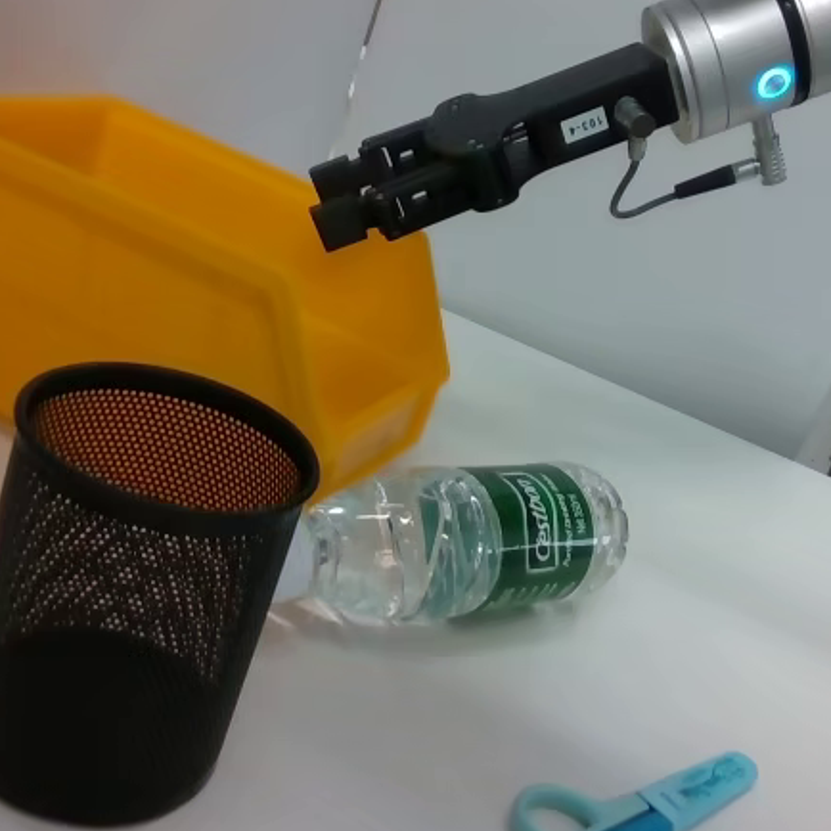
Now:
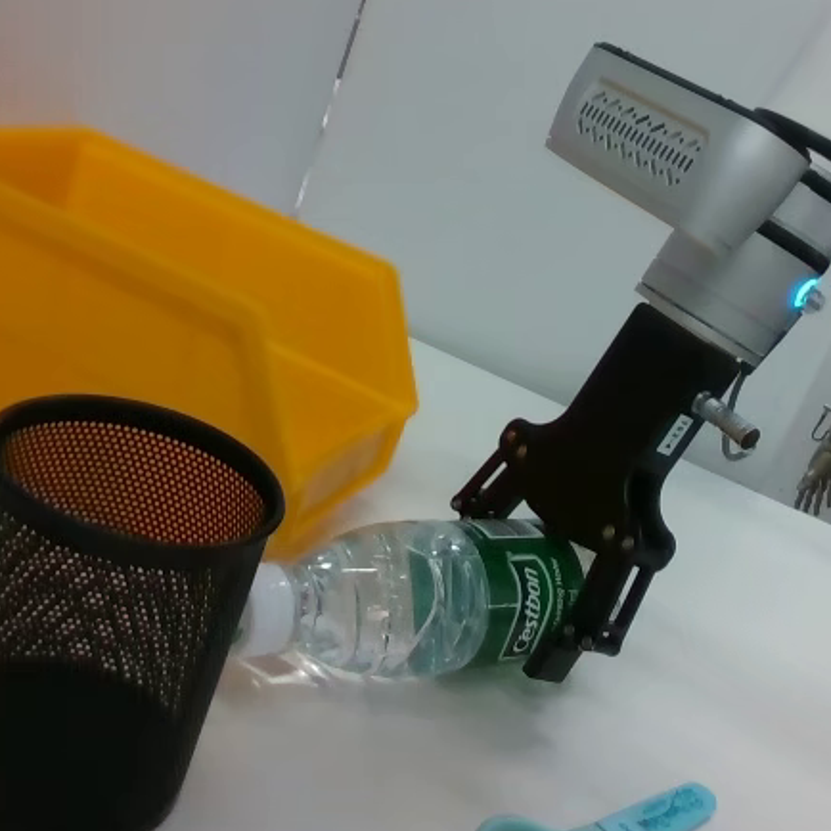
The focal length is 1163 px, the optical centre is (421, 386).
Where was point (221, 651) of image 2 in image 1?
[258, 620]
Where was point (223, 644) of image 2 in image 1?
[260, 613]
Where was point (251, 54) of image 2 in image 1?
[277, 20]
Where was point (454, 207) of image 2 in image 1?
hidden
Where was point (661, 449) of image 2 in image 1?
moved
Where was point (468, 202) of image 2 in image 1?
hidden
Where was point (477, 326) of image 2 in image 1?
[508, 295]
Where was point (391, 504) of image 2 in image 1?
hidden
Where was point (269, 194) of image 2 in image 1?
[296, 163]
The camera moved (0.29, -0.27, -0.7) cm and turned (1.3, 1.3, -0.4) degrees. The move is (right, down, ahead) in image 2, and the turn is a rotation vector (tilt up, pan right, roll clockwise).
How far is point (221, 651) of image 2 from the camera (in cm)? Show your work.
Match in image 1: (258, 620)
Lens distortion: small
With the camera's turn undone = (258, 620) rotated by (-1.3, -1.3, 0.4) degrees = (228, 647)
Parallax in x = 228 − 221 = 7 px, too small to triangulate
Estimated depth ≈ 32.7 cm
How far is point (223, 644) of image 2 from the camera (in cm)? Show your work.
Match in image 1: (260, 613)
Lens distortion: small
With the camera's turn undone = (260, 613) rotated by (-1.3, -1.3, 0.4) degrees = (231, 640)
Parallax in x = 231 − 223 = 8 px, too small to triangulate
Estimated depth ≈ 32.5 cm
